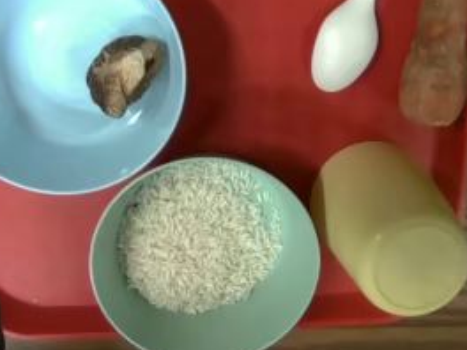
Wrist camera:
Q: After img = np.fliplr(img), which side of the white plastic spoon at (347, 34) is the brown nut-like scrap at (128, 66) on, right or left?
A: right
Q: To move the brown nut-like scrap at (128, 66) toward the frame edge it is already nearest, should the wrist yaw left or right?
A: right
Q: If the white plastic spoon at (347, 34) were slid straight up to the top edge of the photo, would it still be in the left half?
A: no
